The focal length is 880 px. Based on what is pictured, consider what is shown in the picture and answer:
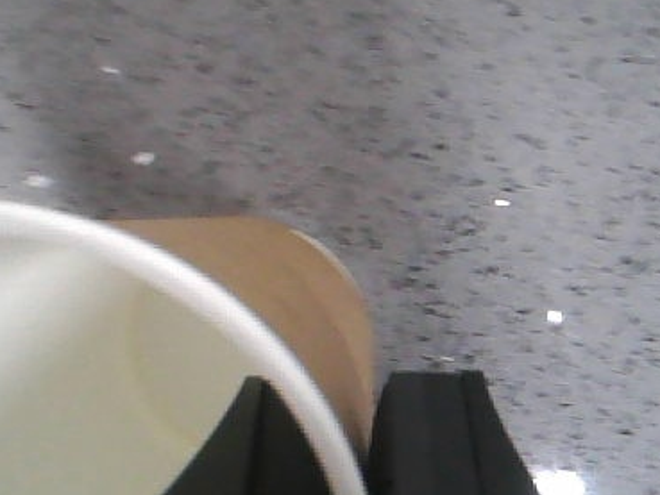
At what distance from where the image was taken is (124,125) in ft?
0.72

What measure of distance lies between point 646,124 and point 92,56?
134mm

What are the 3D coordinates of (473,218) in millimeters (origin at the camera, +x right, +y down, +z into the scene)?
(34, -7, 211)

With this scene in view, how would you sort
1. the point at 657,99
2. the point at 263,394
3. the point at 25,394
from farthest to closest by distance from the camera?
the point at 657,99
the point at 25,394
the point at 263,394

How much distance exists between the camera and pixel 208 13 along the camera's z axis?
0.696 ft

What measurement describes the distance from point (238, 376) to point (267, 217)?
0.04m

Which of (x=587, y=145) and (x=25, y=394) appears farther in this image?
(x=587, y=145)

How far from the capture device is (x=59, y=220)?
8.5 cm

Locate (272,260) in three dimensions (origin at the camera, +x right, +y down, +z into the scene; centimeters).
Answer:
(-1.0, 0.2, 16.0)

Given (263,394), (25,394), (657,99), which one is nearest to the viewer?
(263,394)

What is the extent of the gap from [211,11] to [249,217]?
1.99 inches

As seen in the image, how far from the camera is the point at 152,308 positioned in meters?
0.19

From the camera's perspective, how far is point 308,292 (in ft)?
0.47

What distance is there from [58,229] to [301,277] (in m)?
0.08

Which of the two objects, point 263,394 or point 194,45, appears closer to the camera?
point 263,394

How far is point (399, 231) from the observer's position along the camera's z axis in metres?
0.21

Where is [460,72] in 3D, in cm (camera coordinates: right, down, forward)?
(3.1, -4.2, 20.7)

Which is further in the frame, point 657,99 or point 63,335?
point 657,99

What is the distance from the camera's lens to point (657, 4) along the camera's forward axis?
201mm

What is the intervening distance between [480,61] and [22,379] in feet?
0.40

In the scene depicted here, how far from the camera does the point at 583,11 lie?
203 mm

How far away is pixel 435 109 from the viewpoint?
208 mm

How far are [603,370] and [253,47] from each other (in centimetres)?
11.5
